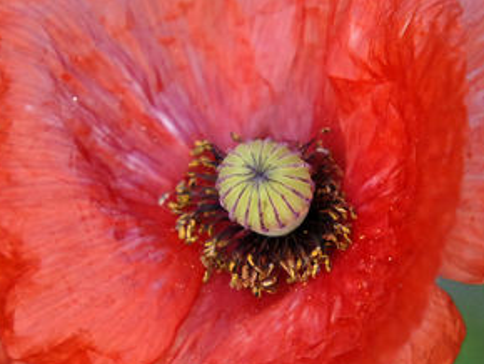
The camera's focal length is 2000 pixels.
need width of the ring of stamen at (244, 239)
Use a full sentence.
The width of the ring of stamen at (244, 239) is 1.9 cm.
Next, the distance between the ring of stamen at (244, 239) and the red poppy flower at (251, 201). Use a full sentence.
From the ring of stamen at (244, 239) to the red poppy flower at (251, 201) it is 1.3 cm.
